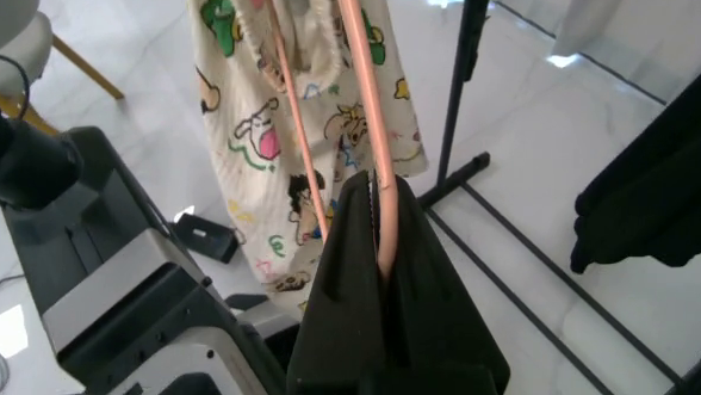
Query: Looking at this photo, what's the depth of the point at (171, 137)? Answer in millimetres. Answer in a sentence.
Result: From where the picture was taken, the point at (171, 137) is about 1413 millimetres away.
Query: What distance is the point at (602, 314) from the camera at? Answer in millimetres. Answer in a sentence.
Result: Looking through the camera, the point at (602, 314) is about 969 millimetres away.
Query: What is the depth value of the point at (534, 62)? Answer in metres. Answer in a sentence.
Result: In camera coordinates, the point at (534, 62) has a depth of 1.413 metres.
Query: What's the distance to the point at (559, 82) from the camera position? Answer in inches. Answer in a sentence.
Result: Looking through the camera, the point at (559, 82) is about 53.4 inches away.
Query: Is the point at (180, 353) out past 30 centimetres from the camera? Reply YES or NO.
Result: YES
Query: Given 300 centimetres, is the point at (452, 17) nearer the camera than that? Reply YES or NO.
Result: YES
